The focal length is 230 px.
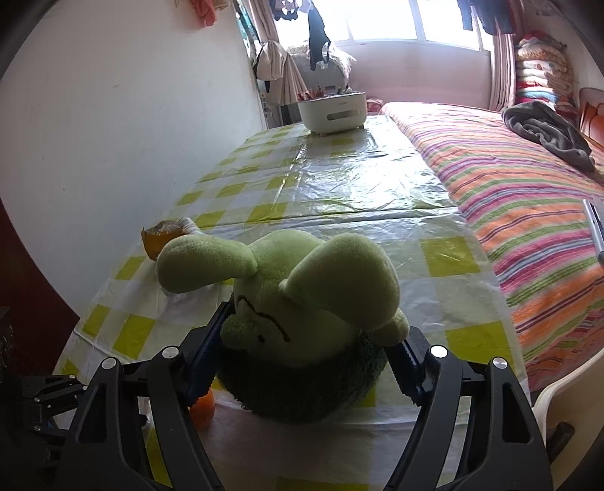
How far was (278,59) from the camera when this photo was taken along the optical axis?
1.163 metres

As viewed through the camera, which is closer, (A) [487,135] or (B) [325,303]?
(B) [325,303]

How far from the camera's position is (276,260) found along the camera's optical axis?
84 mm

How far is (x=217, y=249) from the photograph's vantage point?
70mm

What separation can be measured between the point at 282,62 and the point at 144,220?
136.3 centimetres

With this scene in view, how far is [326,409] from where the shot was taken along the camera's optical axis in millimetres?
79

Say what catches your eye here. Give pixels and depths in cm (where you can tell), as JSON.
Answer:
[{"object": "striped bed", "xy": [529, 196]}, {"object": "green plush toy", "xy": [302, 313], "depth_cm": 7.6}, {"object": "white basket", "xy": [332, 111], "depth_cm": 57.9}, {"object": "wall", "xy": [132, 132], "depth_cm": 49.5}]

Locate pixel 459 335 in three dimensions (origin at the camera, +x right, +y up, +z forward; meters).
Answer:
(0.119, -0.067, 0.138)

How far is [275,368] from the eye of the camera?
81 mm

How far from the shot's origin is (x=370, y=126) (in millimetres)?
652

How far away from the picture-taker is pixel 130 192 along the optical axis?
52.4 cm

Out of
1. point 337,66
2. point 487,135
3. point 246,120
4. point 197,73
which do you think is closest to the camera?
point 487,135

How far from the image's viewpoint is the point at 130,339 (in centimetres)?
19.3

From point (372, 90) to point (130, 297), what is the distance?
2.614 meters

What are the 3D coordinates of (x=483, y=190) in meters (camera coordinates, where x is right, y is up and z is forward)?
(0.291, 0.092, 0.284)

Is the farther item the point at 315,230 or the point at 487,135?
the point at 487,135

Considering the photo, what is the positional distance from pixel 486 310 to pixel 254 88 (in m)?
1.621

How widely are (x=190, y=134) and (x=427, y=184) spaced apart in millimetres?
846
